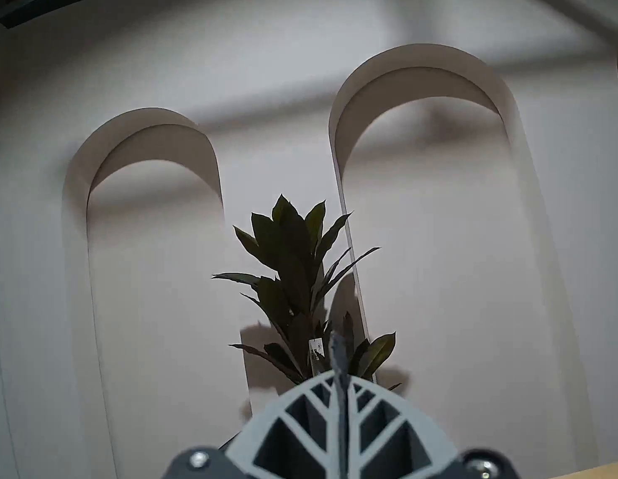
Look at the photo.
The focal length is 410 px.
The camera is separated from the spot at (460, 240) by 1.7 meters.
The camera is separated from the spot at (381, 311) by 1.7 meters.
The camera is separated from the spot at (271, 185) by 1.7 meters.
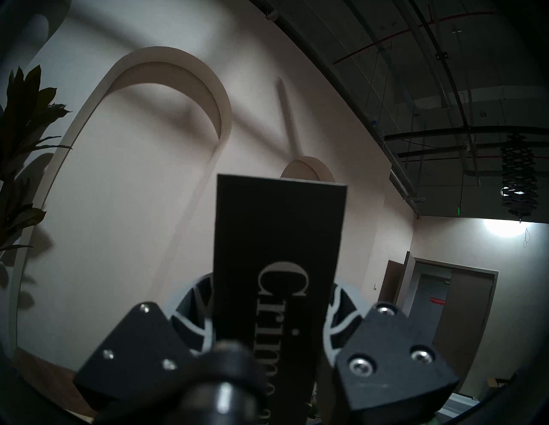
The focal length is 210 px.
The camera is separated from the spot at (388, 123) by 4.2 meters.
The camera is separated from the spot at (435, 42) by 1.1 meters.
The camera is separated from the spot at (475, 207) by 4.3 meters.
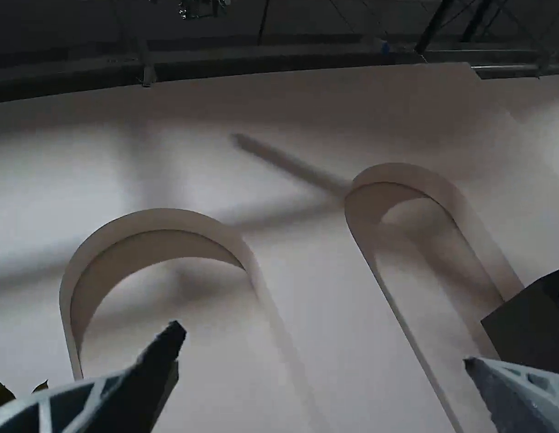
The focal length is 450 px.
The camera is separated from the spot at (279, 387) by 1.8 meters.
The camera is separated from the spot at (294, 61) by 2.8 meters.
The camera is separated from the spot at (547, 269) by 2.2 meters.
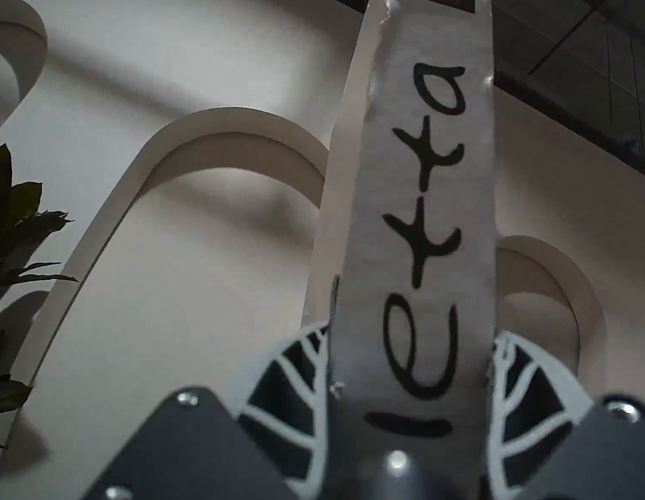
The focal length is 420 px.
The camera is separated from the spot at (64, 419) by 1.4 meters.
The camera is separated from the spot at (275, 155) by 1.8 meters.
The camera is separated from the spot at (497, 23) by 3.4 meters.
